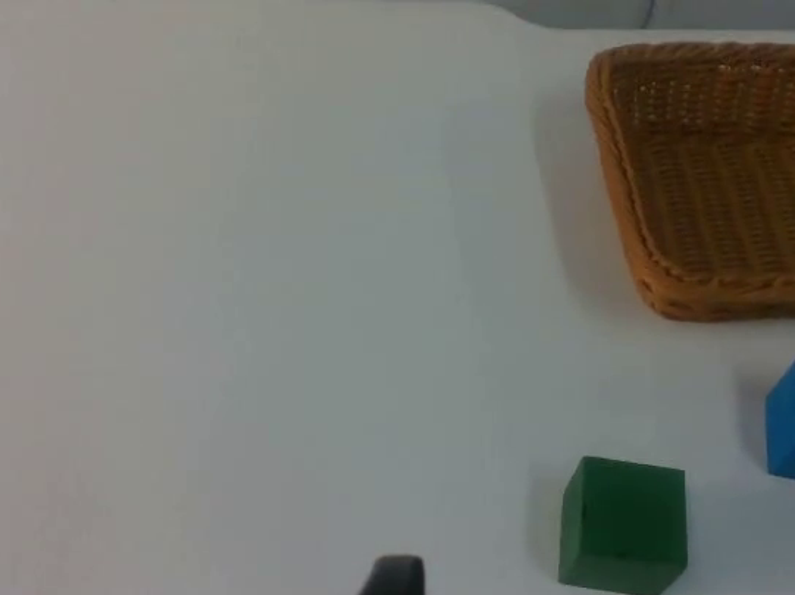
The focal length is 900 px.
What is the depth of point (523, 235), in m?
0.56
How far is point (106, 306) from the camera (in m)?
0.50
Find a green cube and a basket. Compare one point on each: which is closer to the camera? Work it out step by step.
Green cube: at (623, 536), depth ≈ 40.9 cm
Basket: at (760, 160), depth ≈ 60.1 cm
Comparison: 40.9 < 60.1
Closer: green cube
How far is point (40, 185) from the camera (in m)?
0.54
